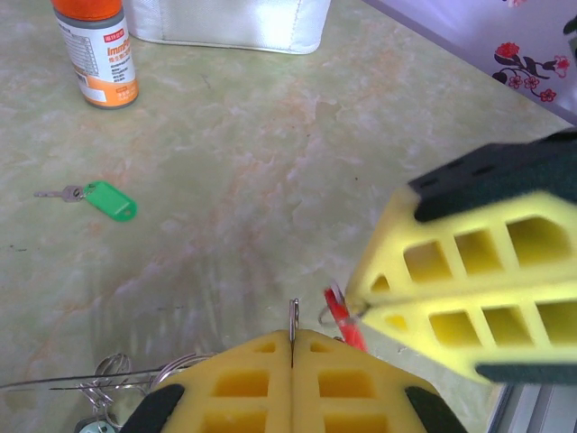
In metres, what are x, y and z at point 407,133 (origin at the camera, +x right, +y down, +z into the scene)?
(0.142, -0.099, 0.420)

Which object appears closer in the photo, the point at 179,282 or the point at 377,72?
the point at 179,282

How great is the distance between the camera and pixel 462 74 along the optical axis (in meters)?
0.52

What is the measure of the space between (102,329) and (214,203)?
0.426ft

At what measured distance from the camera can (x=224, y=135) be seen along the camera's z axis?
1.177 ft

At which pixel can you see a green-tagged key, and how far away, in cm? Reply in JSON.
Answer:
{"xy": [108, 199], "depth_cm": 28.8}

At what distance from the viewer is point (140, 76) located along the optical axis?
0.38 metres

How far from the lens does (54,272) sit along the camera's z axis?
0.826ft

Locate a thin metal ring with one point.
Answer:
(294, 314)

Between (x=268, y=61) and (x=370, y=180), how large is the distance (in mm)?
209

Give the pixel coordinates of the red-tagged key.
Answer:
(343, 317)

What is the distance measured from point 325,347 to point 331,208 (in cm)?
25.8

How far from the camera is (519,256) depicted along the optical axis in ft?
0.26

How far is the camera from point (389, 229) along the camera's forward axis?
90mm

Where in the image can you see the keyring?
(110, 390)

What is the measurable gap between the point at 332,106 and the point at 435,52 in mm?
249

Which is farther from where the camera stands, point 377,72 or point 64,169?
point 377,72

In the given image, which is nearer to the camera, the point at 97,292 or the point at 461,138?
the point at 97,292

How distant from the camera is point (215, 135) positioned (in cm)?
35.7

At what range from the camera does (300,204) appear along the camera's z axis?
0.33m

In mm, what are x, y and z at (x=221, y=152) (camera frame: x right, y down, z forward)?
(-66, -62, 345)
